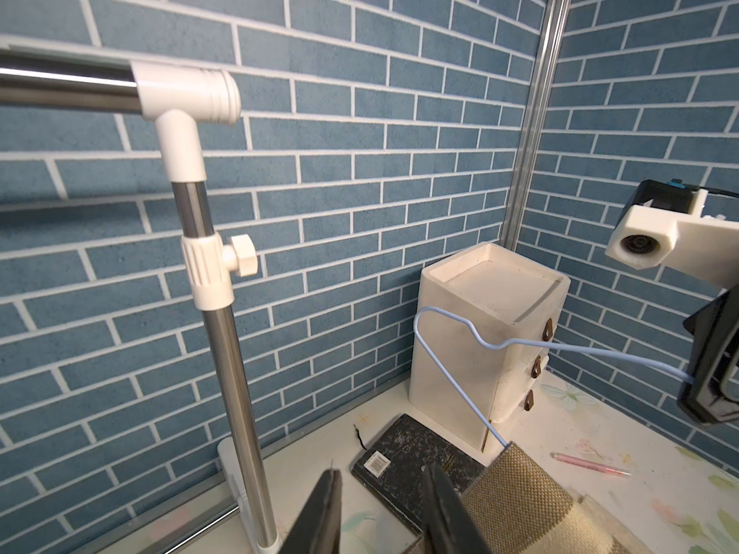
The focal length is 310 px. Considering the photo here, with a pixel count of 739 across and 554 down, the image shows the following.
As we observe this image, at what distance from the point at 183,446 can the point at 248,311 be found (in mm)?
227

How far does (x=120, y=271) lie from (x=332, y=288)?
285 millimetres

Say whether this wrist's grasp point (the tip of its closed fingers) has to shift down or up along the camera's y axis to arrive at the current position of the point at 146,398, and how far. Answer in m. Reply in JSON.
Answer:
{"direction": "down", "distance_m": 0.101}

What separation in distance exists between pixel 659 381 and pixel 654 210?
66.4cm

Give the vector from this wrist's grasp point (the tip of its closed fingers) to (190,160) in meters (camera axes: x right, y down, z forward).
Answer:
(-0.116, -0.124, 0.112)

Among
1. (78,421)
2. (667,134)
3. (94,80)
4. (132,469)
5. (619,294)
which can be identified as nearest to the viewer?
(94,80)

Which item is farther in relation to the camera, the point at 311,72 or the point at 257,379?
the point at 257,379

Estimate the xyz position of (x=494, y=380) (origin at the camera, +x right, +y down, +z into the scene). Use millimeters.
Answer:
(203, 158, 484)

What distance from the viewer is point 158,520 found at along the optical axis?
0.45 meters

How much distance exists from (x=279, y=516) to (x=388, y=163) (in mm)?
541

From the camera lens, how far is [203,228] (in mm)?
221

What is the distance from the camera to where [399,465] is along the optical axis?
1.628 feet

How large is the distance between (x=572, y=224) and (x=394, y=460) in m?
0.62

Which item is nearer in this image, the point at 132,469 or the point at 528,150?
the point at 132,469

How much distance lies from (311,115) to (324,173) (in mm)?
72

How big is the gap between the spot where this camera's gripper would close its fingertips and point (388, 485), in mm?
452

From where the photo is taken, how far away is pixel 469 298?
19.37 inches

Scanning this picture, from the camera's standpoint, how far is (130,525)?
0.45 meters

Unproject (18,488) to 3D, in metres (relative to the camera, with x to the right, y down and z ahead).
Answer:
(-0.424, 0.239, 0.377)

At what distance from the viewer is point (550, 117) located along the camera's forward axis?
70.5cm

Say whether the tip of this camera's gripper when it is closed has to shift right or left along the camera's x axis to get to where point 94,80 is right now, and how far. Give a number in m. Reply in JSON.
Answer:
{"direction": "left", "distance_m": 0.143}

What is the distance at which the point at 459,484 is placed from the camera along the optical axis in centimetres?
46.6

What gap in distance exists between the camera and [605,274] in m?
0.67

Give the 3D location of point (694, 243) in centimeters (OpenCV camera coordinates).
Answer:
(19.5, -1.8, 17.9)

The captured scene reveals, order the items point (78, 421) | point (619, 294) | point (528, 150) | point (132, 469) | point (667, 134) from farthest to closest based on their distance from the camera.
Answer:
point (528, 150)
point (619, 294)
point (667, 134)
point (132, 469)
point (78, 421)

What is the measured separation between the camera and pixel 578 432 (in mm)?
587
